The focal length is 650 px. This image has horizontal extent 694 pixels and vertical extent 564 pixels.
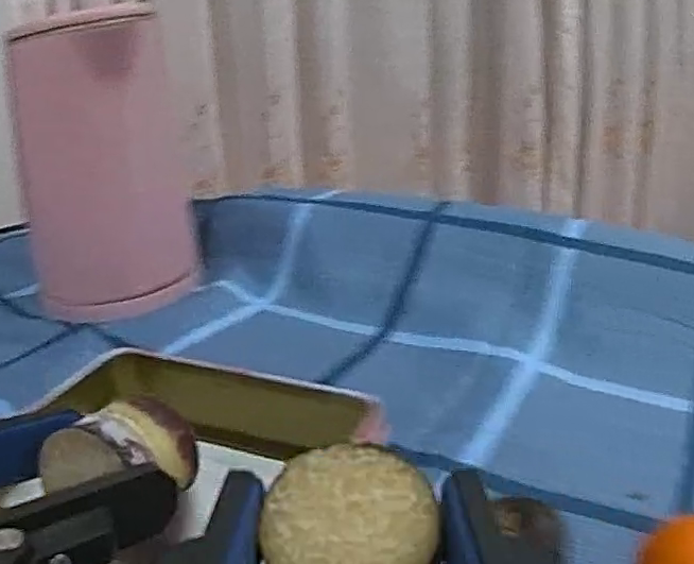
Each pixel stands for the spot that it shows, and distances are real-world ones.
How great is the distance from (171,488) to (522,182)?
1420 mm

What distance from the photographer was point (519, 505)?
232 mm

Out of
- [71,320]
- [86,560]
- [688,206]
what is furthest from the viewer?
[688,206]

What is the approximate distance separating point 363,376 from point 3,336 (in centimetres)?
27.4

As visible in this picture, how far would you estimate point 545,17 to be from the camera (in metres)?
1.419

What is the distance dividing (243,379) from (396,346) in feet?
0.457

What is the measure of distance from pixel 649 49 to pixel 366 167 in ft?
3.260

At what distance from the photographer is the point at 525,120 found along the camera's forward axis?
141.7 centimetres

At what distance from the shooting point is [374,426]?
25.5cm

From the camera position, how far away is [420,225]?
1.556ft

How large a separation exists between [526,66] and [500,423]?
1240 millimetres

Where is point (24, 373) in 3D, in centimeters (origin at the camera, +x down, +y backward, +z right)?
(5.7, -38.4, -21.0)

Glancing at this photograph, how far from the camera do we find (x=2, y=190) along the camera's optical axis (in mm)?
1066

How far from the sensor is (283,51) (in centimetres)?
112.3

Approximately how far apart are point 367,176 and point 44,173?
980mm

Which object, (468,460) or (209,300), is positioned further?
(209,300)

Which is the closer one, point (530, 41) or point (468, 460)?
point (468, 460)

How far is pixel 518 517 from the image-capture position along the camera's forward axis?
0.739 feet

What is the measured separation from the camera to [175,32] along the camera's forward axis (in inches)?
40.90

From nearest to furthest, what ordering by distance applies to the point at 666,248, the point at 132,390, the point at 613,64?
the point at 132,390 → the point at 666,248 → the point at 613,64

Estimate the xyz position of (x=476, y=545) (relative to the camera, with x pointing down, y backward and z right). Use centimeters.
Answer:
(3.9, -9.1, 2.0)

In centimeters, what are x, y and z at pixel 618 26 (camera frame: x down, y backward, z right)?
(-70.4, -156.0, 73.0)

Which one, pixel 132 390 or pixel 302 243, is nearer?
pixel 132 390
